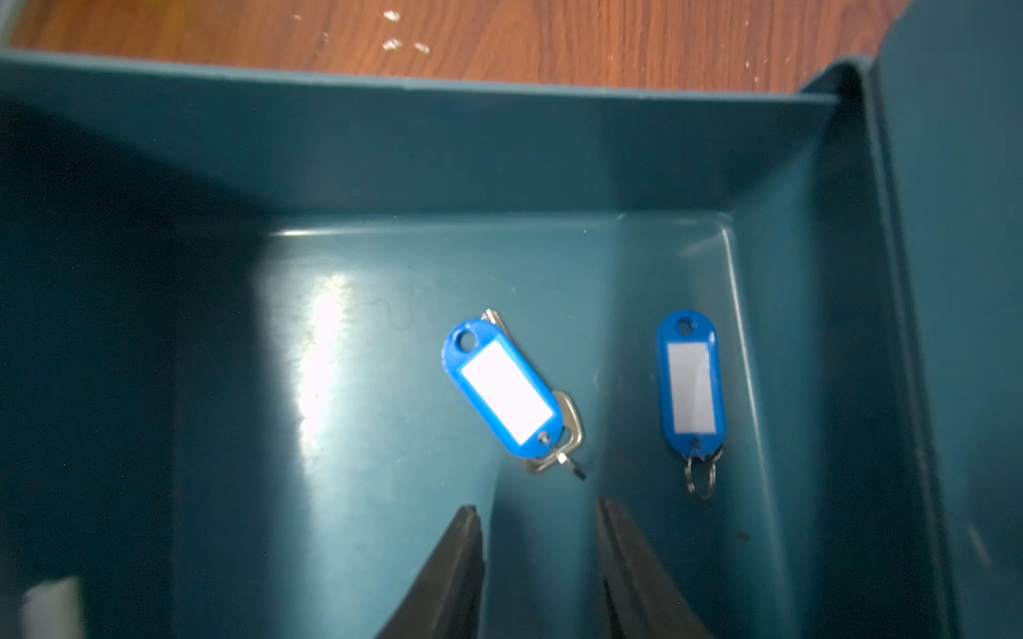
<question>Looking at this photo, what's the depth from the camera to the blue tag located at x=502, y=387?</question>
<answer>Roughly 0.112 m.</answer>
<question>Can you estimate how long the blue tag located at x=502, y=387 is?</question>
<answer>Roughly 0.047 m.</answer>
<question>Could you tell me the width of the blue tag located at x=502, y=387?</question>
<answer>Roughly 0.021 m.</answer>
